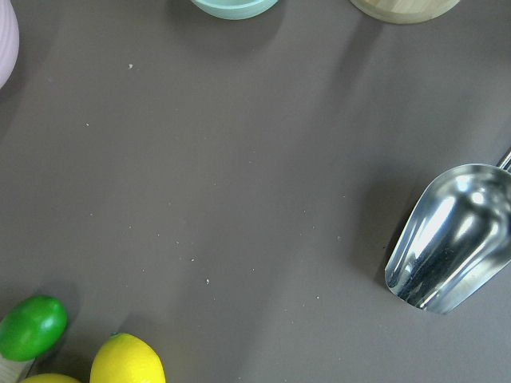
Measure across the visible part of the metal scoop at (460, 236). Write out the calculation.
Real size ≈ 14.5 cm
Edge pixels: (424, 310), (496, 165)
Size in the image = √((496 − 424)² + (310 − 165)²) = 162 px
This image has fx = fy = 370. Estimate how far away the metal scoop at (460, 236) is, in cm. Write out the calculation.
Depth = focal length × real size / size in the image = 370 × 14.5 / 162 = 33.1 cm
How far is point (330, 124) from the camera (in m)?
0.390
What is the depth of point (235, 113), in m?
0.402
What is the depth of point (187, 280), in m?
0.385
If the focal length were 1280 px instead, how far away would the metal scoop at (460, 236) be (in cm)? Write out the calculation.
Depth = focal length × real size / size in the image = 1280 × 14.5 / 162 = 114.6 cm
